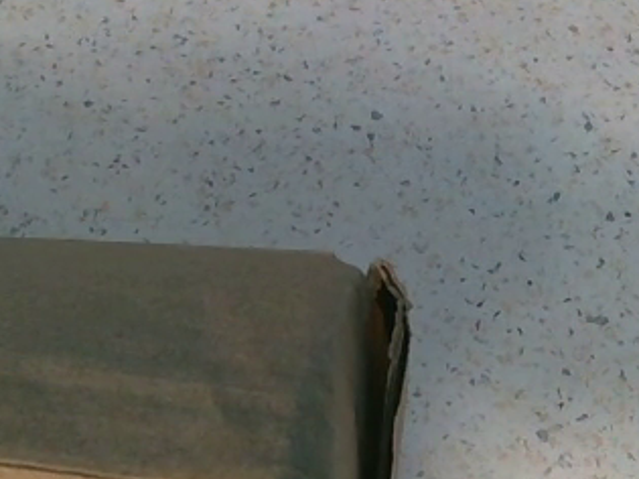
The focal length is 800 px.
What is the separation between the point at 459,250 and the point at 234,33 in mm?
124

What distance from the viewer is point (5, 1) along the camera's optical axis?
33.0cm

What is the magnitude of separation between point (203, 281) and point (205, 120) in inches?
8.08

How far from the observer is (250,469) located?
81mm

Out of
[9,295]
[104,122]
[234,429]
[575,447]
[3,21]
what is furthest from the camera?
[3,21]

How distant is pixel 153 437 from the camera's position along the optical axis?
0.281 ft

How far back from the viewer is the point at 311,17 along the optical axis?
0.318 m

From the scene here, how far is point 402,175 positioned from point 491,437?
0.322 feet

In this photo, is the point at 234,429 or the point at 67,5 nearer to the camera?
the point at 234,429

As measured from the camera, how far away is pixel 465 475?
250 millimetres

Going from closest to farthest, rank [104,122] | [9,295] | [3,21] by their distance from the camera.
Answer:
[9,295] → [104,122] → [3,21]

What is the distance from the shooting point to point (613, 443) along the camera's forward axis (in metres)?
0.251

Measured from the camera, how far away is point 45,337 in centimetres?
9.8

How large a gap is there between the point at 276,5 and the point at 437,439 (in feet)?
0.588

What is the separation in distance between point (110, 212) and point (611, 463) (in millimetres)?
193

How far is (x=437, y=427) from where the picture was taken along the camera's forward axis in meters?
0.256

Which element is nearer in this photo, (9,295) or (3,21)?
(9,295)

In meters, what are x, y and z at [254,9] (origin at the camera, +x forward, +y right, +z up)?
(0.321, -0.025, 0.090)

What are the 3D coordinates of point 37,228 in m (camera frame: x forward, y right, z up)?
(0.291, -0.102, 0.004)

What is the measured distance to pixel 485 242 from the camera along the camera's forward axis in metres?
0.279

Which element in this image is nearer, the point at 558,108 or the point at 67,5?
the point at 558,108

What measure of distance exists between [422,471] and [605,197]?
0.117 metres

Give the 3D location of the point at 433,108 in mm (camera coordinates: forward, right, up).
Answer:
(300, 42, 48)
